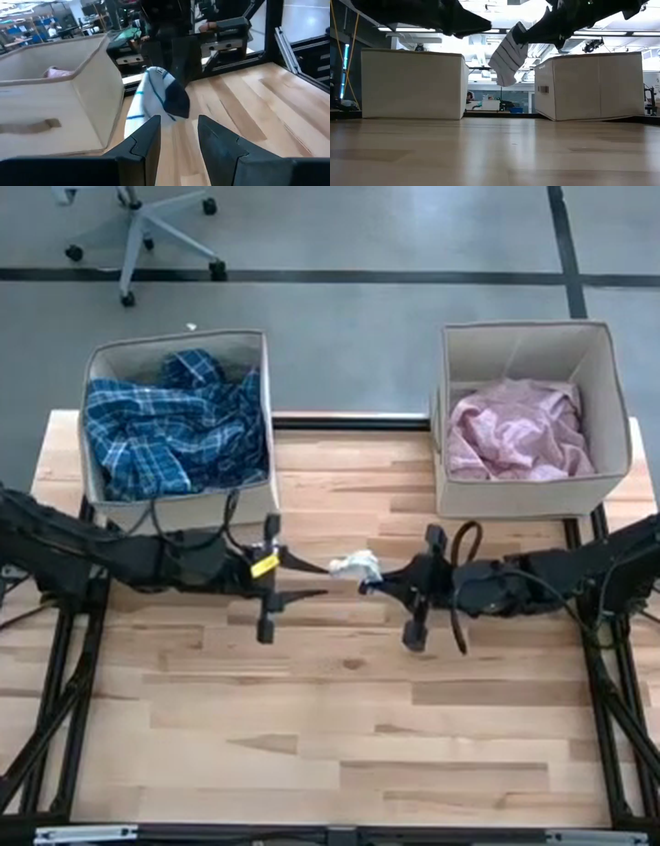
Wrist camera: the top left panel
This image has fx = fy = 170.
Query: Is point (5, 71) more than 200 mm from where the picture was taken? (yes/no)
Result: yes
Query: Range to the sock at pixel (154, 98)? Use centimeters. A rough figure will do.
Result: The sock at pixel (154, 98) sits about 16 cm away.
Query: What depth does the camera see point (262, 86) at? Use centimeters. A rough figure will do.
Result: Looks like 46 cm.
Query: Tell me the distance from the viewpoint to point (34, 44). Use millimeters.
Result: Close to 543 mm.
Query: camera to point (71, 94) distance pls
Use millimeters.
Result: I'd estimate 311 mm.
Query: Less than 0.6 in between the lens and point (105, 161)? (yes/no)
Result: no
